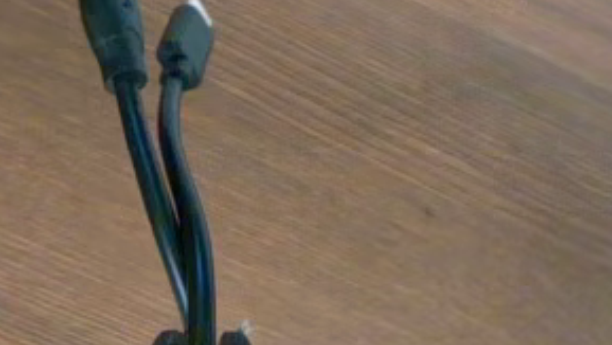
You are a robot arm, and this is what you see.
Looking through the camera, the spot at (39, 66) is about 314 mm away.
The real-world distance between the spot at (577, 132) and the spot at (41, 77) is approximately 289 mm.
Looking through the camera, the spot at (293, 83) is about 354 mm away.
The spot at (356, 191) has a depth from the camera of 346 mm.
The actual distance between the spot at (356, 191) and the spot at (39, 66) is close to 166 mm.
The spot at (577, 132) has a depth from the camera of 400 mm.
